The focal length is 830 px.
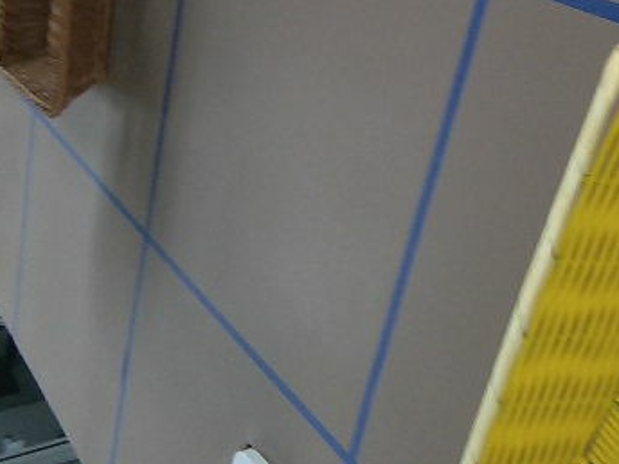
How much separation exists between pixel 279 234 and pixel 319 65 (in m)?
0.159

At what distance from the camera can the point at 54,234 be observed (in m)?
1.248

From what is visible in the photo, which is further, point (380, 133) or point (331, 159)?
point (331, 159)

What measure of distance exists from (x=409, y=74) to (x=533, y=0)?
0.389 feet

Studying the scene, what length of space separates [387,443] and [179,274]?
0.356 metres

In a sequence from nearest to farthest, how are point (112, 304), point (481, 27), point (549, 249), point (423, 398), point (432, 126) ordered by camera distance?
point (549, 249) → point (481, 27) → point (432, 126) → point (423, 398) → point (112, 304)

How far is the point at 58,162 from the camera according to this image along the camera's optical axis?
1.203 metres

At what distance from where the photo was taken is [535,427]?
447mm

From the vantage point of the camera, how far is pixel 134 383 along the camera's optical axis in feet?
3.431

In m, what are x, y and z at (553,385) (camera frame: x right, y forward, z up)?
(0.128, 0.435, -0.081)

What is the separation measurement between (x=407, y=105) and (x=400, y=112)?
1.0cm

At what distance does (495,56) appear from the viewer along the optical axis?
1.660 ft

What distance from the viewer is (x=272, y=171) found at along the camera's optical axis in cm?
73.7

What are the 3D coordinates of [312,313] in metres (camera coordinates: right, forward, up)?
(0.003, 0.707, -0.068)

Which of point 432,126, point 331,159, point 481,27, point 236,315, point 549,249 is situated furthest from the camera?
point 236,315

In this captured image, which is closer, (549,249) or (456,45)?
(549,249)

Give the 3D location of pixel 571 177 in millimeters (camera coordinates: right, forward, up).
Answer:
(122, 381, 25)

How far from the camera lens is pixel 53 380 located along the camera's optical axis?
131.3 centimetres

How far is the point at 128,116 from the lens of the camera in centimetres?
98.3

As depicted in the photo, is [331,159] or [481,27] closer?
[481,27]

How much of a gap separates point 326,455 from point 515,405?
12.03 inches

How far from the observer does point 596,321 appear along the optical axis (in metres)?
0.420

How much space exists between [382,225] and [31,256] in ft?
2.929
